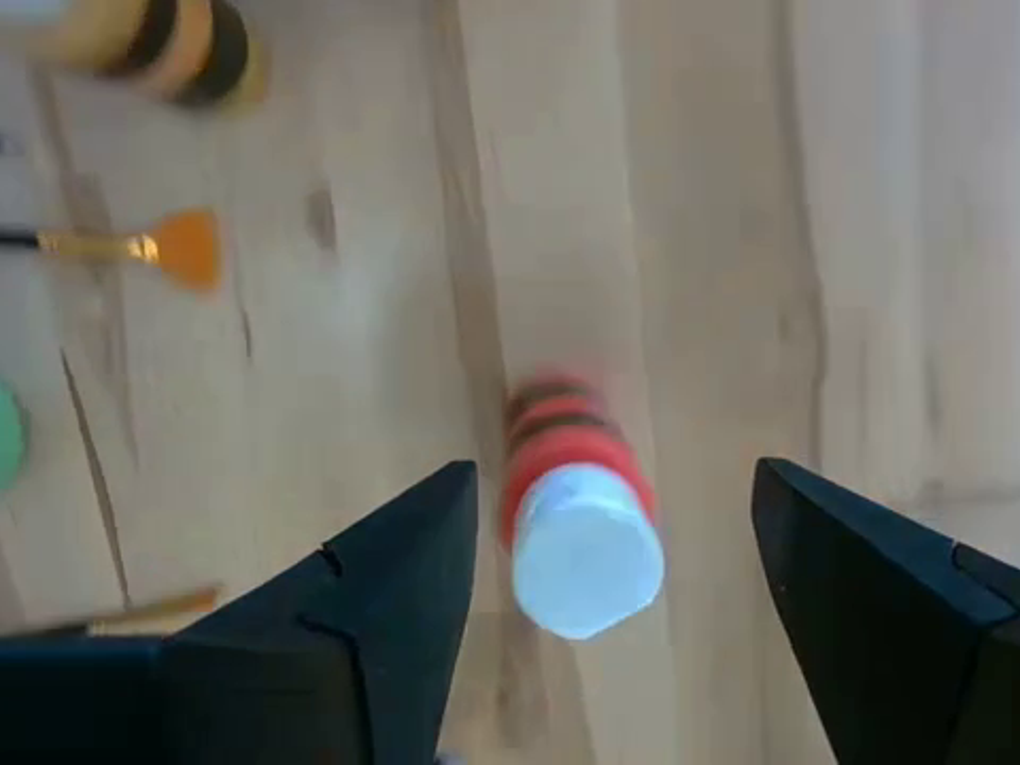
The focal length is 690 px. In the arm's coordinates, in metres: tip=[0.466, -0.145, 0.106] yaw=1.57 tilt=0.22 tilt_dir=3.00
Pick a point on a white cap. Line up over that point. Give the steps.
White cap: at (574, 506)
Going straight down, the gripper lands at: (615, 449)
Gap right in the image ≈ -0.009 m
Gap up in the image ≈ -0.005 m
Image right, in the arm's axes = (cos(yaw), sin(yaw)) = (cos(1.57), sin(1.57)) = (0.001, 1.000)
Image up, in the arm's axes = (-sin(yaw), cos(yaw)) = (-1.000, 0.001)
Move = gap right × image right + gap up × image up = -0.009 × (0.001, 1.000) + (-0.005) × (-1.000, 0.001) = (0.005, -0.009) m
New position = tip + move = (0.466, -0.145) + (0.005, -0.009) = (0.471, -0.154) m
Length of the move = √(0.005² + (-0.009)²) = 0.010 m
Lined up before the move (within 0.02 m)? 0.010 < 0.02, so yes
